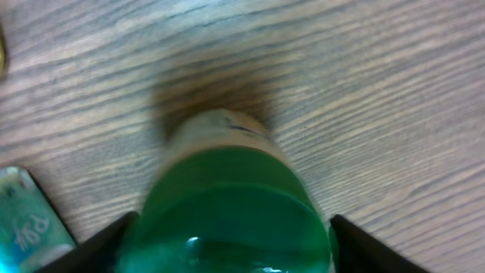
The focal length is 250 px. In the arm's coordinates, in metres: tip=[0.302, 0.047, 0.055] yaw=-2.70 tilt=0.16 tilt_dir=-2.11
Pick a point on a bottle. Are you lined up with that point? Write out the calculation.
Bottle: at (229, 220)
Going straight down, the gripper lands at: (227, 157)
Error right in the picture ≈ -0.006 m
Error up in the picture ≈ 0.020 m, ignoring height (the point only appears below the landing spot because of the viewpoint)
Picture right, in the arm's axes = (cos(yaw), sin(yaw)) = (cos(-2.70), sin(-2.70)) = (-0.904, -0.427)
Picture up, in the arm's axes = (-sin(yaw), cos(yaw)) = (0.427, -0.904)
Move = error right · picture right + error up · picture up = -0.006 · (-0.904, -0.427) + 0.020 · (0.427, -0.904) = (0.014, -0.016) m
Goal = tip + move = (0.302, 0.047) + (0.014, -0.016) = (0.316, 0.031) m
Distance to move = √(0.014² + (-0.016)²) = 0.021 m
Lined up (within 0.02 m)? 0.021 ≥ 0.02, so no
